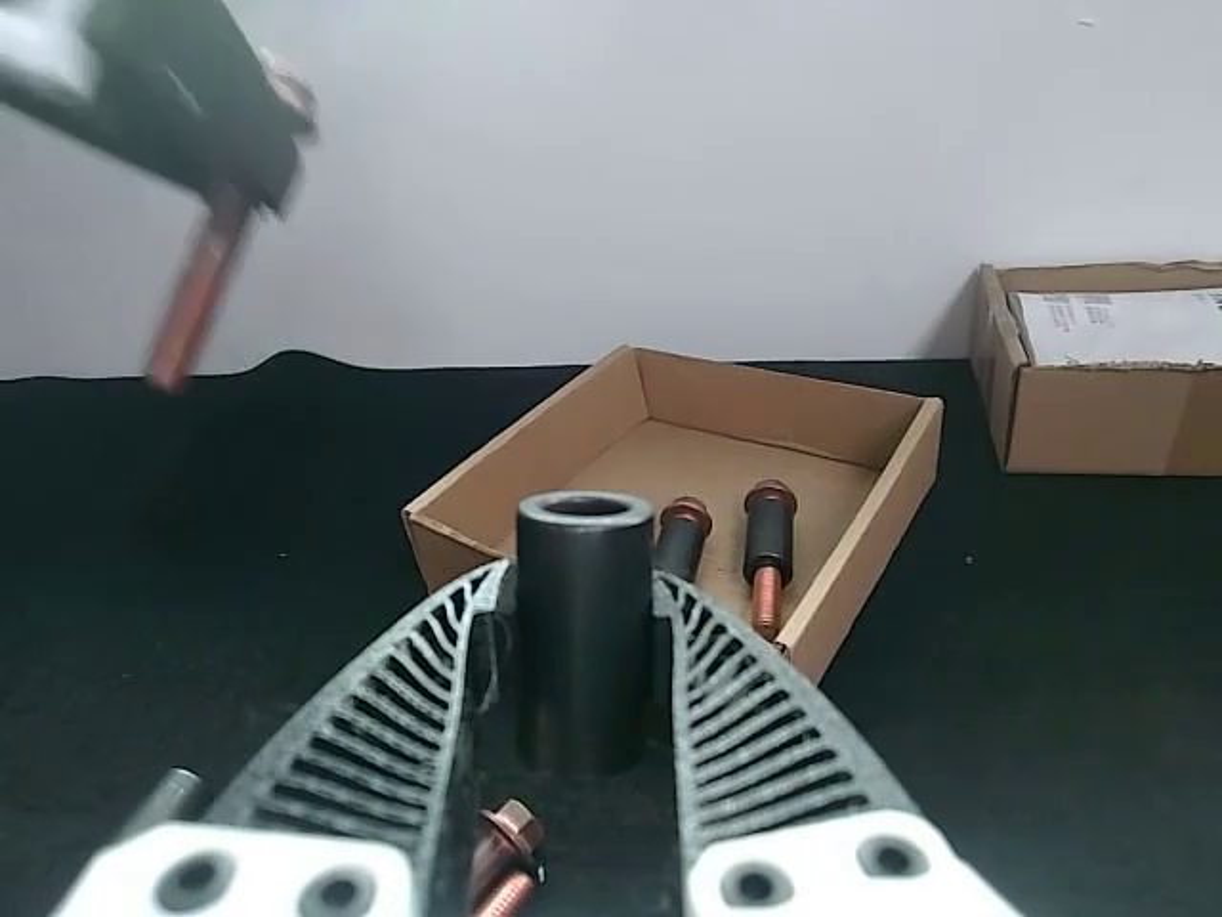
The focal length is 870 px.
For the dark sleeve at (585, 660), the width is 1.9 cm.
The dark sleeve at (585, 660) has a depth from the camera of 11.8 cm.
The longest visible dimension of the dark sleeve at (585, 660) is 4.0 cm.
